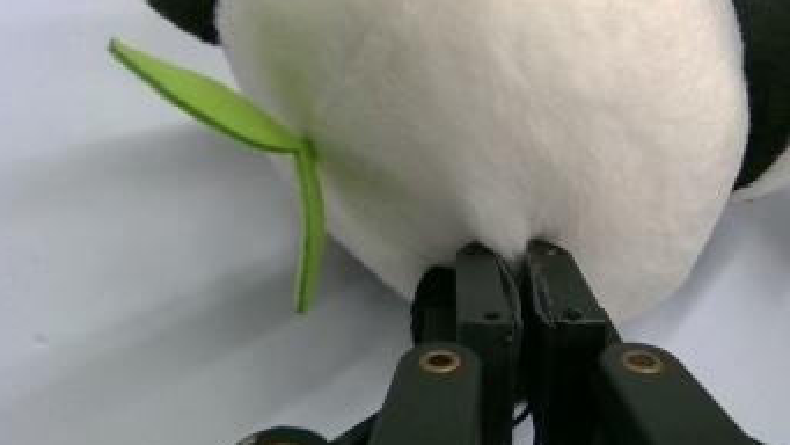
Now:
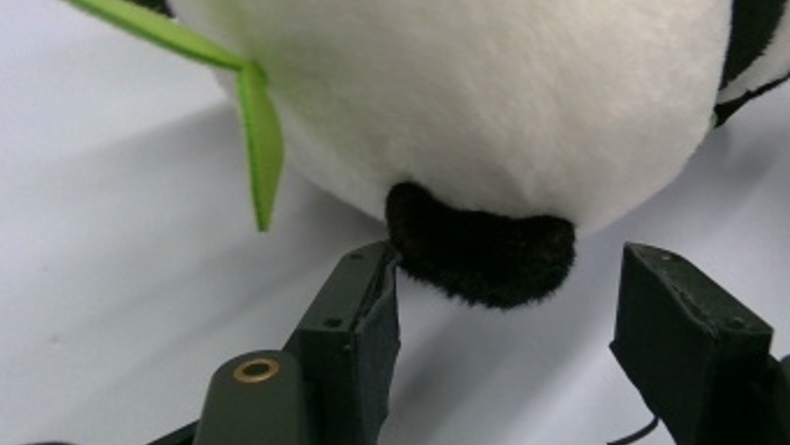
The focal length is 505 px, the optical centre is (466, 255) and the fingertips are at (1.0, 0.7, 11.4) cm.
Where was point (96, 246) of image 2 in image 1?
[90, 251]
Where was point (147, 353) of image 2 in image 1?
[139, 374]
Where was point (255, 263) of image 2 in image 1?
[249, 294]
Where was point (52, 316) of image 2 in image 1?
[38, 318]
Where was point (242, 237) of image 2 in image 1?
[240, 265]
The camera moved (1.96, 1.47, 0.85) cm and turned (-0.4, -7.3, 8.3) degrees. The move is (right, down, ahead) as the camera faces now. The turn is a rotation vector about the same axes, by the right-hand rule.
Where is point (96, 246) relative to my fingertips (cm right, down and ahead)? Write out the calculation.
Same point in image 1: (90, 251)
Lens distortion: small
Corrected for the turn = (90, 251) rotated by (0.4, 7.3, -8.3) degrees = (184, 294)
Shift in x = 184 - 96 = 88 px
Pixels from centre = 184 - 466 = -282 px
Depth = (focal length * move right - pixels from centre * move ahead) / shift = (505 * 1.96 - (-282) * 0.85) / 88 = (989.8 - (-239.7)) / 88 = 1229.5 / 88 = 14.0 cm
Right of the camera ~ -10.4 cm
Down from the camera ~ -0.2 cm
From the fingertips = (right, down, depth) - fingertips = (-10.4, -0.2, 14.0) - (1.0, 0.7, 11.4) = (-11.4, -0.9, 2.6) cm
If I closed now, would that point be between the fingertips? no
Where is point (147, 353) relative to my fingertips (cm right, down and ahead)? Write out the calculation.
Same point in image 1: (139, 374)
Lens distortion: small
Corrected for the turn = (139, 374) rotated by (0.4, 7.3, -8.3) degrees = (242, 401)
Shift in x = 242 - 147 = 95 px
Pixels from centre = 242 - 466 = -224 px
Depth = (focal length * move right - pixels from centre * move ahead) / shift = (505 * 1.96 - (-224) * 0.85) / 95 = (989.8 - (-190.4)) / 95 = 1180.2 / 95 = 12.4 cm
Right of the camera = (x - centre x) * depth / focal length = (147 - 466) * 12.4 / 505 = -7.8 cm
Down from the camera = (y - centre y) * depth / focal length = (353 - 255) * 12.4 / 505 = 2.4 cm
From the fingertips = (right, down, depth) - fingertips = (-7.8, 2.4, 12.4) - (1.0, 0.7, 11.4) = (-8.8, 1.7, 1.0) cm
If I closed now, would that point be between the fingertips? no
